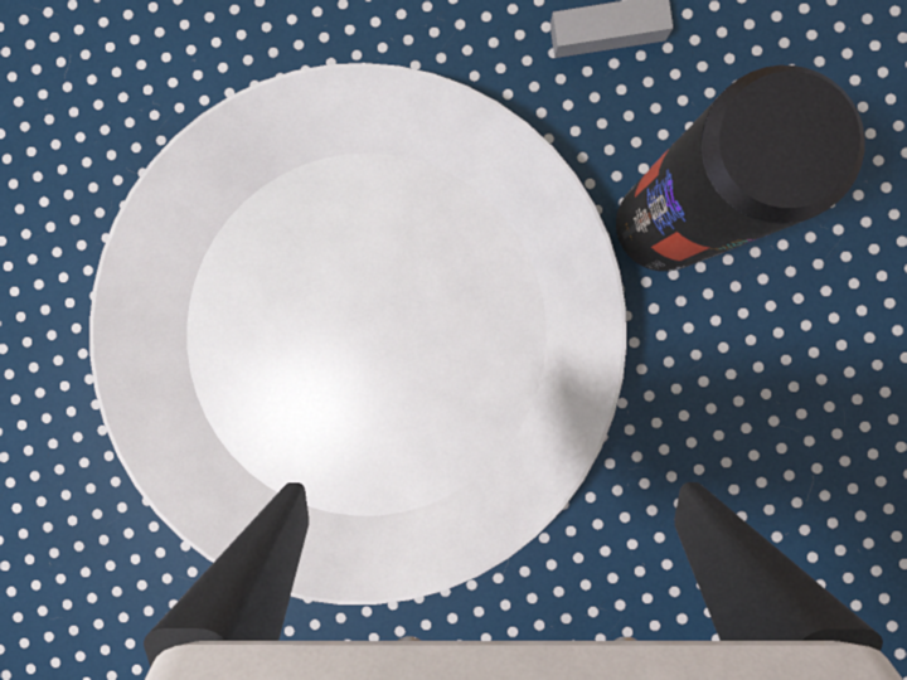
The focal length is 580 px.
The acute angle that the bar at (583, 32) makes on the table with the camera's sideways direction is 8 degrees.
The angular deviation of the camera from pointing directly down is 3 degrees.
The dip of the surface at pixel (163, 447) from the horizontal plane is 41 degrees.
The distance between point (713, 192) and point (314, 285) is 8.4 inches.
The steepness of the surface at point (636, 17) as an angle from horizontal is 0 degrees.
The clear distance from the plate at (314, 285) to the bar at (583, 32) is 2.2 inches.
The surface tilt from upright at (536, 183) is 49 degrees.
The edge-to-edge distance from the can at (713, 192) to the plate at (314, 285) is 0.5 inches.
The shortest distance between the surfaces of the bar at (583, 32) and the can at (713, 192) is 3.0 inches.
